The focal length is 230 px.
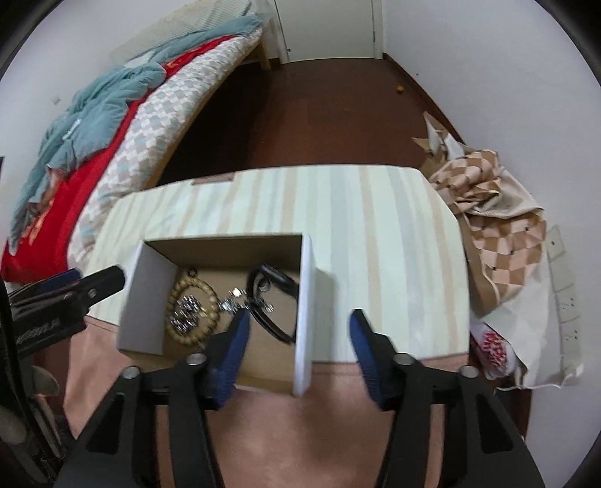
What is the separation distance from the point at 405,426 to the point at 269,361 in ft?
0.58

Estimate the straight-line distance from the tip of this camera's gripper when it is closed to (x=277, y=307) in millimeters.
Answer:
97

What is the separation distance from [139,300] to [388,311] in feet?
0.82

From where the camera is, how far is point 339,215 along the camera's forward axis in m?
0.26

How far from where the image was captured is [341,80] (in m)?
1.25

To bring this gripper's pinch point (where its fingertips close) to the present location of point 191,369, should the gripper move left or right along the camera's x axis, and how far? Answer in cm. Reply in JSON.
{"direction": "left", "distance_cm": 3.9}

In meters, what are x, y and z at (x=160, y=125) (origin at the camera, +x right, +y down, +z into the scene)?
(-0.370, -0.344, 0.465)

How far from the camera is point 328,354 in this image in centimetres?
19.8

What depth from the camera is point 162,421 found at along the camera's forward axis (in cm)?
18.0

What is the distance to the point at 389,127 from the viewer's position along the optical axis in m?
0.96

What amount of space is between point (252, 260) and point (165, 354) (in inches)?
6.00

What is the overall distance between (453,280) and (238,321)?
0.719 ft

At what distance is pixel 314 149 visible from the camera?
945mm

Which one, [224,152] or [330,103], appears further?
[330,103]

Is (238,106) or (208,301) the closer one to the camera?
(208,301)

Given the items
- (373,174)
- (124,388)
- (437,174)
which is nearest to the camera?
(124,388)

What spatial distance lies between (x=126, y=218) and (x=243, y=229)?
0.824ft

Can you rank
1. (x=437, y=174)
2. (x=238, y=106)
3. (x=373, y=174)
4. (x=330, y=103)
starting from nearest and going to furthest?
(x=373, y=174), (x=437, y=174), (x=330, y=103), (x=238, y=106)

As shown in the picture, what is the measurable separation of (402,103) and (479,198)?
0.98m

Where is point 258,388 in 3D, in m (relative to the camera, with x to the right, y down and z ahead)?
(-0.027, 0.090, 0.135)

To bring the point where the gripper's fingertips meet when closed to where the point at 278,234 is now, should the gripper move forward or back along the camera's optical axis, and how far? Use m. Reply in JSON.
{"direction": "forward", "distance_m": 0.049}

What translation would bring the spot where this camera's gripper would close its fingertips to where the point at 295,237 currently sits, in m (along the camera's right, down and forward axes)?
(-0.004, -0.050, 0.051)

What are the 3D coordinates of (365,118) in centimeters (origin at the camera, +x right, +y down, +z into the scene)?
(33.9, -70.2, 101.1)

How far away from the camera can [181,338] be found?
0.21 m

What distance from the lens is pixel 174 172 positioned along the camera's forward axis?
103.3cm

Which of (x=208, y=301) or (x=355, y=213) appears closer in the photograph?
(x=208, y=301)

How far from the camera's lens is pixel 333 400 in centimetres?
17.9
